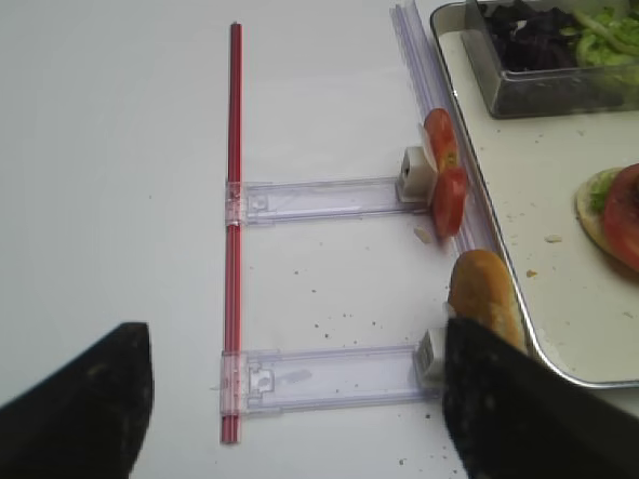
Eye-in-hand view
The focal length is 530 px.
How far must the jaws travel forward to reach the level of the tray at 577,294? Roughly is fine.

Looks like 0.21 meters.

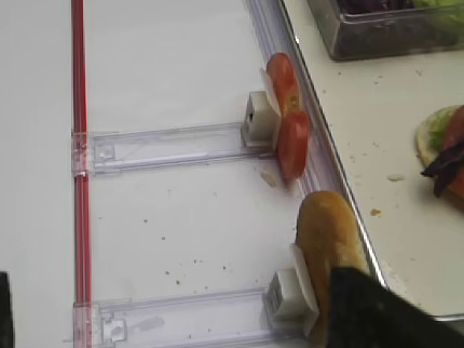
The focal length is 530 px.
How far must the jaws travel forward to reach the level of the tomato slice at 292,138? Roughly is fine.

Looks like 0.23 meters.

